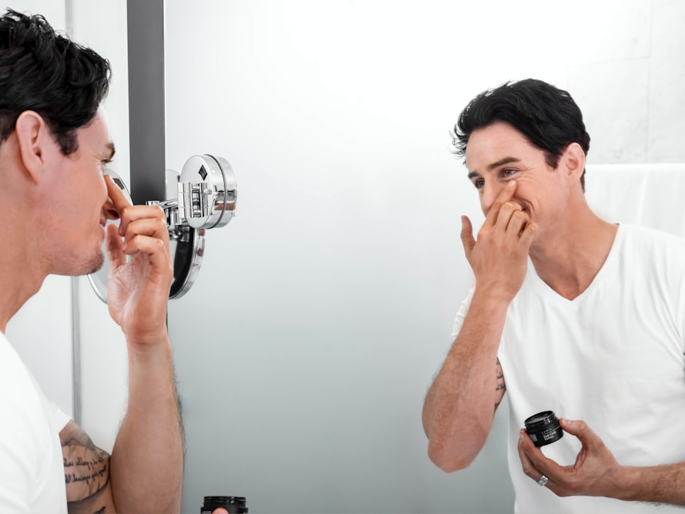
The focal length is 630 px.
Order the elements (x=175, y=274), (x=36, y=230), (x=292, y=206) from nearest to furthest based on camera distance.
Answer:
(x=36, y=230) → (x=175, y=274) → (x=292, y=206)

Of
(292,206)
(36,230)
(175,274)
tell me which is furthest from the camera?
(292,206)

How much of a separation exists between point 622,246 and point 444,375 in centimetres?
39

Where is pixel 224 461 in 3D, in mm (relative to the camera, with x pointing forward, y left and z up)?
(1422, 266, -463)

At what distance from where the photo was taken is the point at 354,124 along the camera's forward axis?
4.60 feet

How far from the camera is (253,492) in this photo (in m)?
1.43

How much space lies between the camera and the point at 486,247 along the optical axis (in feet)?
3.51

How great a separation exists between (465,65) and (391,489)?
0.97 metres

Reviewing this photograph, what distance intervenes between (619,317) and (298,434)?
738 mm

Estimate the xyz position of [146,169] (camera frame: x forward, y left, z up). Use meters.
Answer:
(0.93, 0.29, 0.13)

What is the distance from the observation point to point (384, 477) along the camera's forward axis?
1443 mm

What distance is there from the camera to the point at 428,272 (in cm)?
144

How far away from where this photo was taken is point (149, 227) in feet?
2.66

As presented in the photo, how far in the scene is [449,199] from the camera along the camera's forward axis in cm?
143

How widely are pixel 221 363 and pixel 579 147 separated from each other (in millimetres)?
873

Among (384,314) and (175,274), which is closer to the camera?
(175,274)

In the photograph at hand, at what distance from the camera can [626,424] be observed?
3.41 feet

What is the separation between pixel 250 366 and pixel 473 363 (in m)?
0.58

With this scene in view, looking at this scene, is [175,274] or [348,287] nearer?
[175,274]

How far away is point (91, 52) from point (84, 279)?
0.54m

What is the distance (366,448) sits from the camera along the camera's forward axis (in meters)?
1.44

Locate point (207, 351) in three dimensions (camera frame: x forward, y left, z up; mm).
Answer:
(1411, 302, -211)

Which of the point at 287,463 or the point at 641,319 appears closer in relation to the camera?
the point at 641,319
